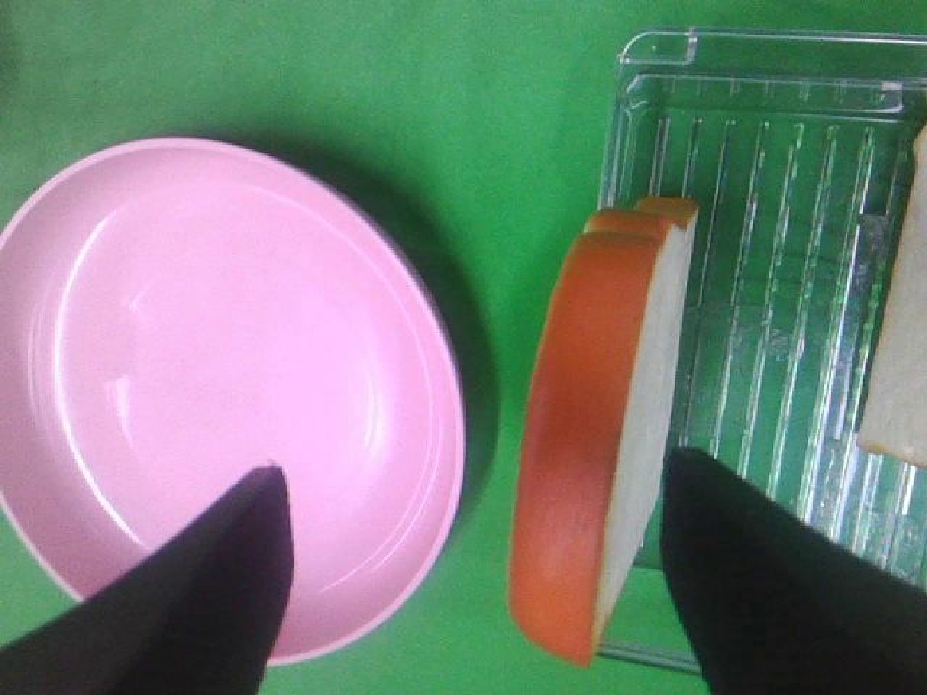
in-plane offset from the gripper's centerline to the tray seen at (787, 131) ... right by 11.8 centimetres, up by 4.3 centimetres
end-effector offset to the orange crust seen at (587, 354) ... right by 2.7 centimetres, up by 1.2 centimetres, forward by 3.7 centimetres
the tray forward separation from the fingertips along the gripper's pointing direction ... 16.2 centimetres
